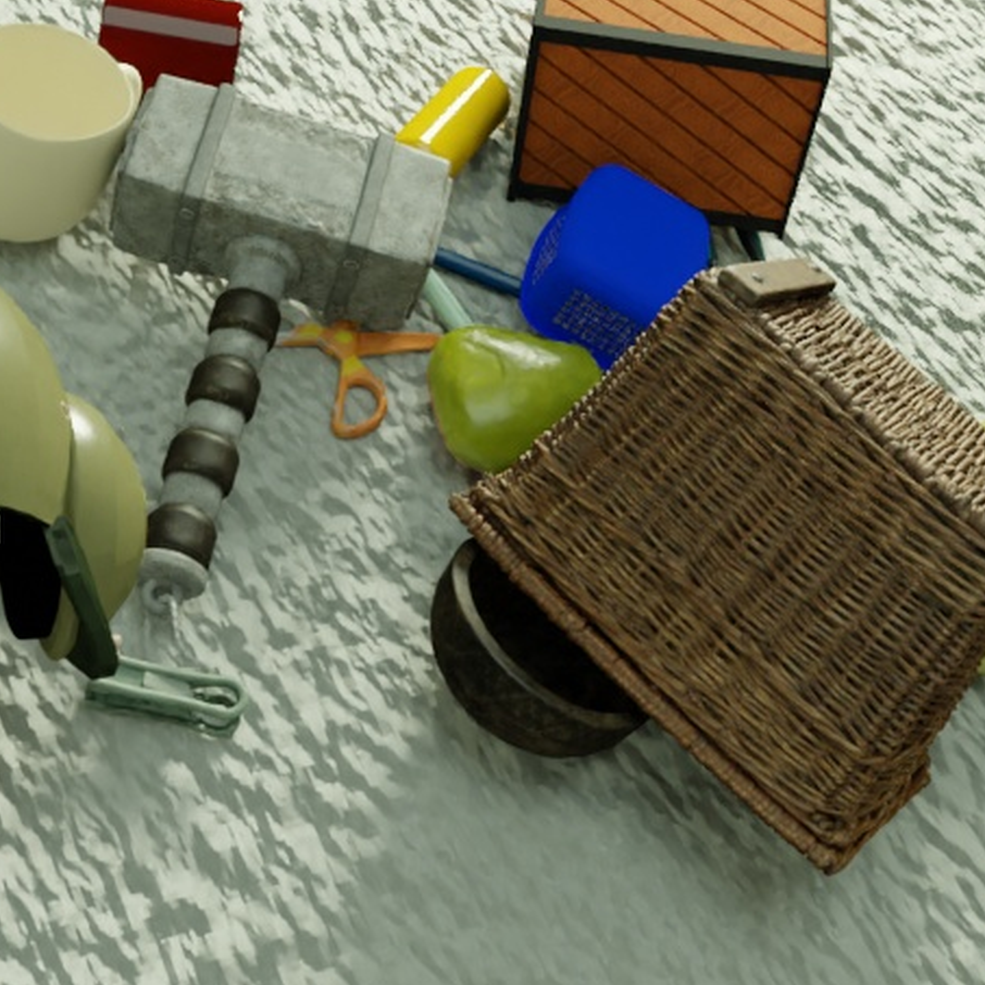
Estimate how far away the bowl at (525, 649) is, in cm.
96.8
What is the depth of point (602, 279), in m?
1.14
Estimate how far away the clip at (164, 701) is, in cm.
93.4
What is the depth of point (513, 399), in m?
1.07
